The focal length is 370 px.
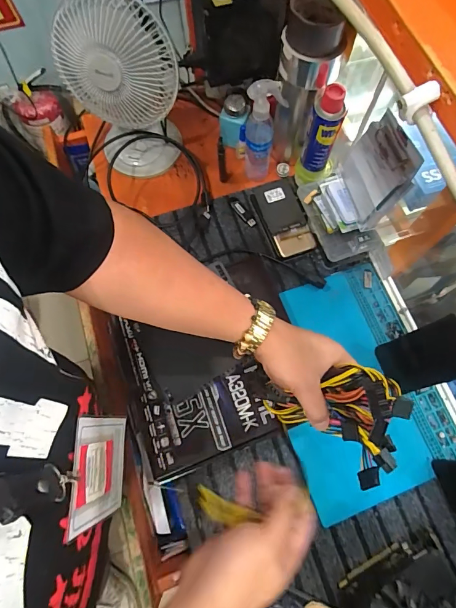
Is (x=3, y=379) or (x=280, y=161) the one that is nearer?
(x=3, y=379)

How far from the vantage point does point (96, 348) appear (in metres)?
0.659

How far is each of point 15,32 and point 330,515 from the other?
1.504 meters

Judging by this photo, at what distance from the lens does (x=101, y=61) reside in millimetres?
534

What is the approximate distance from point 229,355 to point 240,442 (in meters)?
0.142

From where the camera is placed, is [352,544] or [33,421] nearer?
[33,421]

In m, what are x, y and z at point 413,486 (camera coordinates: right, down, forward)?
(0.282, 0.269, 0.579)

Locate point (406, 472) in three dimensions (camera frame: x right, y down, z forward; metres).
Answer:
(0.277, 0.254, 0.590)

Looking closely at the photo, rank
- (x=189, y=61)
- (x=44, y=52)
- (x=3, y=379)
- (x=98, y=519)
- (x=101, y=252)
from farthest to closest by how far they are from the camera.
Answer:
(x=44, y=52)
(x=189, y=61)
(x=98, y=519)
(x=101, y=252)
(x=3, y=379)

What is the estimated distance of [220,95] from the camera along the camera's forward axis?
0.777m

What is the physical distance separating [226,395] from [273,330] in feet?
0.636

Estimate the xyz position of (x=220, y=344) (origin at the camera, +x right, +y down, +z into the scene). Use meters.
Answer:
(-0.008, 0.050, 0.509)

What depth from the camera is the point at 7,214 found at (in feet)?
0.880

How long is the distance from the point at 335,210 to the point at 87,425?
49.2cm

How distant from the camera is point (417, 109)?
165 millimetres

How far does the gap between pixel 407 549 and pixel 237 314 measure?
0.440m

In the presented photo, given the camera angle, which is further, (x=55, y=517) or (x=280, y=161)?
(x=280, y=161)

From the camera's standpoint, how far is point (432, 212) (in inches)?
26.79

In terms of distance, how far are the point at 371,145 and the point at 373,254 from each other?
0.215 m

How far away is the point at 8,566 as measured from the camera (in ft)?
0.902

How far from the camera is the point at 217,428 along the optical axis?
56.5 cm

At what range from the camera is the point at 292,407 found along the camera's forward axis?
1.515 feet

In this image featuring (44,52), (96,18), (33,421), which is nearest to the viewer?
(33,421)
